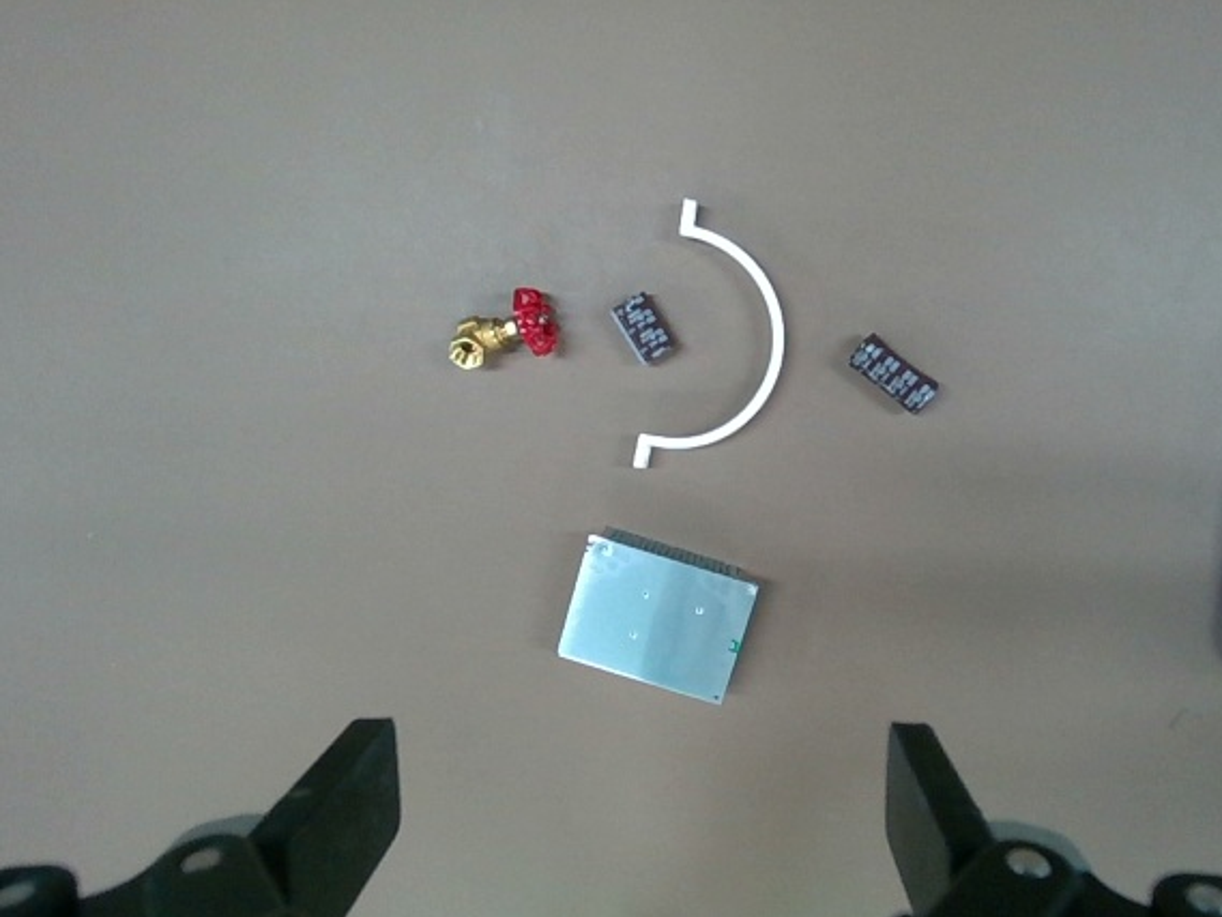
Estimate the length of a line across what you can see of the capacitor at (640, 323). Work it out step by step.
Real size ≈ 5.0 cm
Edges: (627, 300), (662, 358)
Size in the image = sqrt((662 - 627)^2 + (358 - 300)^2) = 68 px
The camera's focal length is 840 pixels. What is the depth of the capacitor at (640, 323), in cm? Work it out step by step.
Depth = focal length * real size / size in the image = 840 * 5.0 / 68 = 61.8 cm
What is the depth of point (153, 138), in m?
0.630
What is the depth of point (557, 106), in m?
0.610
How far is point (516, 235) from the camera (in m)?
0.624
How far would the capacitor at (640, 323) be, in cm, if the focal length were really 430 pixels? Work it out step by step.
Depth = focal length * real size / size in the image = 430 * 5.0 / 68 = 31.6 cm
